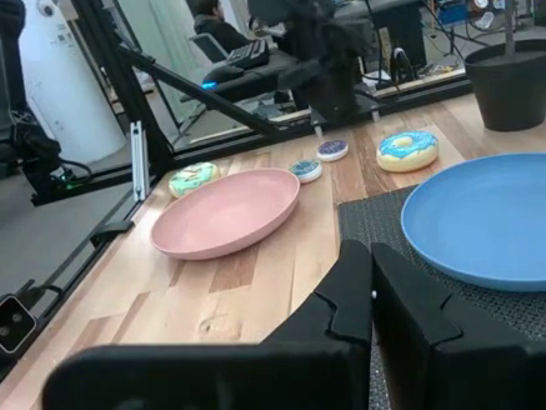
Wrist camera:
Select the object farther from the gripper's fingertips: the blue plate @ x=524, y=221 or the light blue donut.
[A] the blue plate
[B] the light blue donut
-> [B] the light blue donut
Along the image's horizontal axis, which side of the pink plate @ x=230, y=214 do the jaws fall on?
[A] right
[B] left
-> [A] right
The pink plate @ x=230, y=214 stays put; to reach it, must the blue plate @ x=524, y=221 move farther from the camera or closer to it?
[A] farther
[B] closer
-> [A] farther
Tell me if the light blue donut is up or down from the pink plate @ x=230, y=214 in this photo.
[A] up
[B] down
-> [A] up
